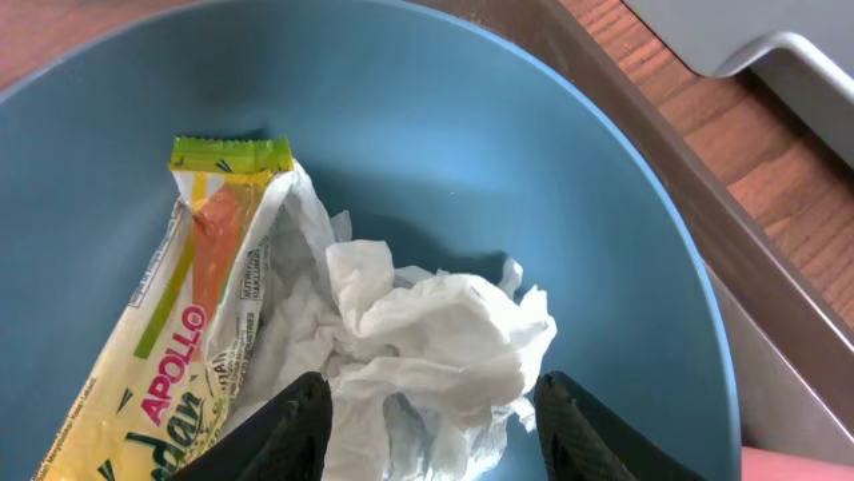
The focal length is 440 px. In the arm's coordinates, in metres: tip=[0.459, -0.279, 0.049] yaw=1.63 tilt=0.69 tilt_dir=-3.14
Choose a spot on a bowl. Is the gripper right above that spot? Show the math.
Bowl: pixel (482, 169)
Going straight down, the gripper lands at: (423, 388)
Error right in the picture: about 0.018 m
Error up in the picture: about 0.062 m
Picture right, in the arm's axes = (cos(yaw), sin(yaw)) = (cos(1.63), sin(1.63)) = (-0.059, 0.998)
Picture up, in the arm's axes = (-sin(yaw), cos(yaw)) = (-0.998, -0.059)
Move = error right * picture right + error up * picture up = 0.018 * (-0.059, 0.998) + 0.062 * (-0.998, -0.059) = (-0.063, 0.014) m
New position = tip + move = (0.459, -0.279) + (-0.063, 0.014) = (0.396, -0.265) m
Distance to move = sqrt((-0.063)^2 + 0.014^2) = 0.065 m
Lined up (within 0.02 m)? 0.065 >= 0.02, so no
